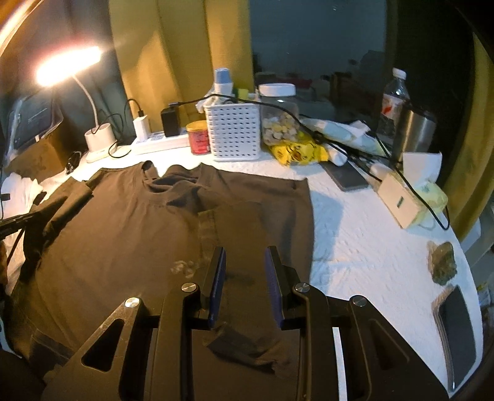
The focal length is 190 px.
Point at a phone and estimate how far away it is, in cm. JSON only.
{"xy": [345, 176], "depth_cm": 29.9}
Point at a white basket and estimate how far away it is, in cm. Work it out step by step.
Position in the image: (234, 126)
Opposite edges: (208, 134), (260, 131)
Size in the image = sqrt((260 - 208)**2 + (134 - 131)**2) = 52 px
Physical size ~ 9.2 cm
Depth = focal length * physical size / size in the image = 190 * 9.2 / 52 = 33.6 cm
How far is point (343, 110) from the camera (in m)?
0.552
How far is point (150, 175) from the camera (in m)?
0.320
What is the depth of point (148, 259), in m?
0.203
